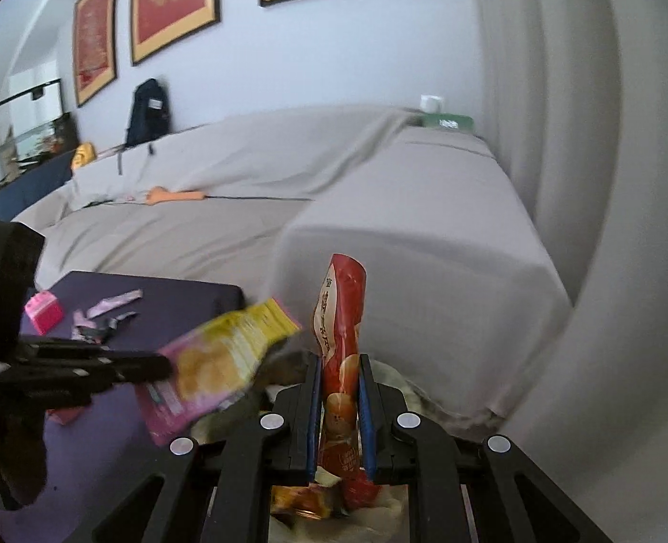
> dist the red bag at (341, 314) to the point at (411, 161)? Tell me briefly.
Roughly 40.8 cm.
> Please report the distance between the lens and the point at (407, 301). Answer in a sentence.
The point at (407, 301) sits about 27.9 cm away.
> What distance separates the point at (560, 148) from the point at (407, 301)? Answer in a sentence.
It's about 22.7 cm.
> Please compute the straight-line distance between the point at (334, 76) and the point at (111, 188). Answer in a sentence.
They're about 137.0 cm apart.
> I'm trying to tell which is farther from the camera, the red bag at (341, 314) or the point at (560, 148). Tell me briefly.
The point at (560, 148), I'd say.
> What is the depth value of the point at (411, 161)? Answer in a sentence.
It's about 45.0 cm away.
